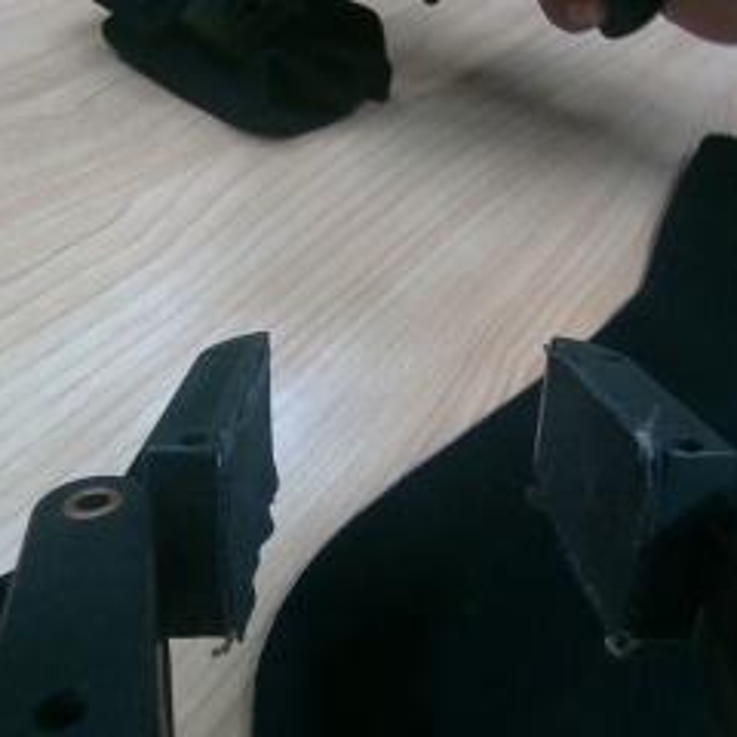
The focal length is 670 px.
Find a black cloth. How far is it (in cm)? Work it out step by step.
Position in the image: (280, 90)
Edges: (158, 79), (388, 62)
Span in the image = sqrt((388 - 158)^2 + (79 - 62)^2) = 231 px
True span ≈ 8.2 cm
Depth = focal length * true span / span in the image = 670 * 8.2 / 231 = 23.8 cm
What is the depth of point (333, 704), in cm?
12.3
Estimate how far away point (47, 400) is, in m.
0.155
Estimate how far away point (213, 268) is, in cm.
18.7
